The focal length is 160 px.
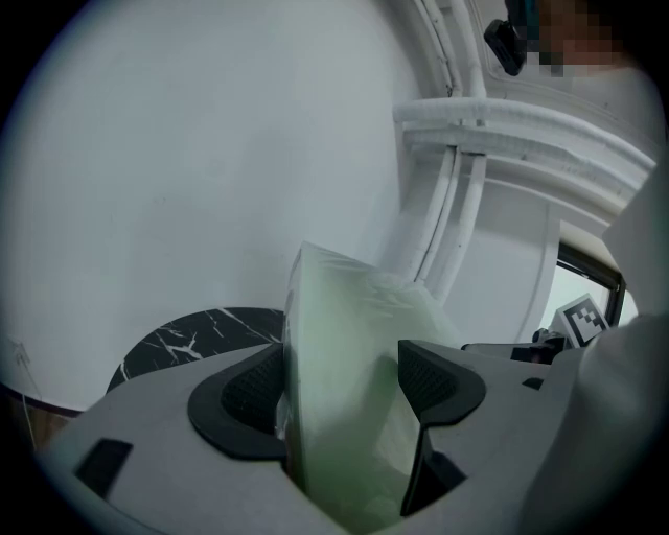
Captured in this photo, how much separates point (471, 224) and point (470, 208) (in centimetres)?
8.6

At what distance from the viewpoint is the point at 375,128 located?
646mm

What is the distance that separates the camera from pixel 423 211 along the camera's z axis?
1.004 metres

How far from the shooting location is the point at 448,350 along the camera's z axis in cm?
6.8

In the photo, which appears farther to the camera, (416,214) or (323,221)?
(416,214)

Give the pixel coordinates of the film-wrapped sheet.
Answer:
(345, 408)

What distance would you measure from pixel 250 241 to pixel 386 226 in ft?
2.797

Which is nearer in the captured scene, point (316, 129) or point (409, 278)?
point (316, 129)

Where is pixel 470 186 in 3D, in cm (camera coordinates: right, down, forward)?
(74.0, -44.7, 66.0)

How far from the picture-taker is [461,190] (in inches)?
28.65

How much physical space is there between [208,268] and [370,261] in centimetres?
87.9

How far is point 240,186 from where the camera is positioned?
38.7 centimetres

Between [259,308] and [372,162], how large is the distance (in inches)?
34.30

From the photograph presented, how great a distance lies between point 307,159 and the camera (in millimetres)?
495

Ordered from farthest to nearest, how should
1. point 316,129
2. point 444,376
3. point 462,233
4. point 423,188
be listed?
1. point 423,188
2. point 462,233
3. point 316,129
4. point 444,376

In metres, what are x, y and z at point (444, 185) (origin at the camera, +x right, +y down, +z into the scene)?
(0.620, -0.471, 0.744)

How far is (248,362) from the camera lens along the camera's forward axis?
6.2 cm

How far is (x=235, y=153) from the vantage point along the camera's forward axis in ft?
1.105
